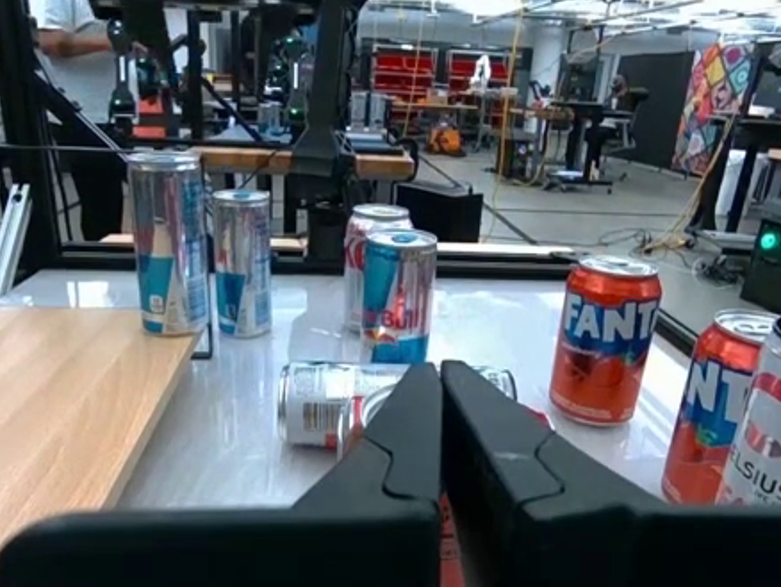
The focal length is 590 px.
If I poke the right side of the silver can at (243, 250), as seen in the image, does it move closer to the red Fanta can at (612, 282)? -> No.
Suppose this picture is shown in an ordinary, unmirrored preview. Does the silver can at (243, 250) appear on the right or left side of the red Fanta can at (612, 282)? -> Left.
